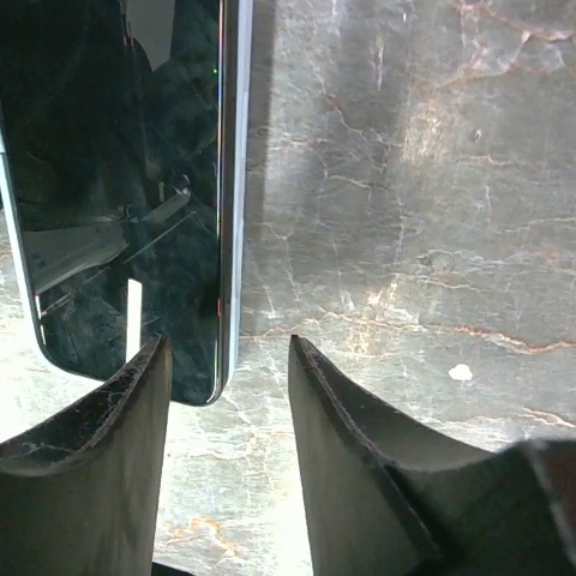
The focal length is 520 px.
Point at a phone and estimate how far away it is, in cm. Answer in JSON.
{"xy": [117, 75], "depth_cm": 13.8}
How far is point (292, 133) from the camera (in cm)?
14.8
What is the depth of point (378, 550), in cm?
6.1
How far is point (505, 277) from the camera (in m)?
0.155
